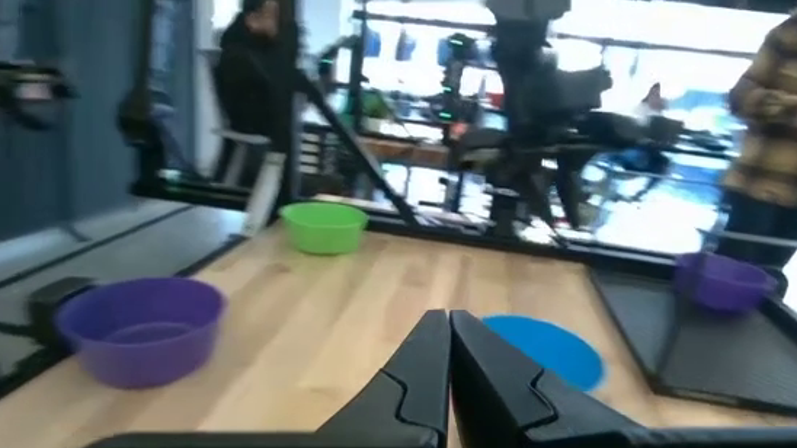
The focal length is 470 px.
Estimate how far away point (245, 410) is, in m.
0.346
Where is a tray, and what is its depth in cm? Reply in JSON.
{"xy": [754, 361], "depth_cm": 49.6}
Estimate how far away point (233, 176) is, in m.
0.825
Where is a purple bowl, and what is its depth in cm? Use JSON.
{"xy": [140, 325], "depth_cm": 42.4}
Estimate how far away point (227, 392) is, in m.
0.365
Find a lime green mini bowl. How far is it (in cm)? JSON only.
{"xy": [330, 242], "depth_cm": 64.9}
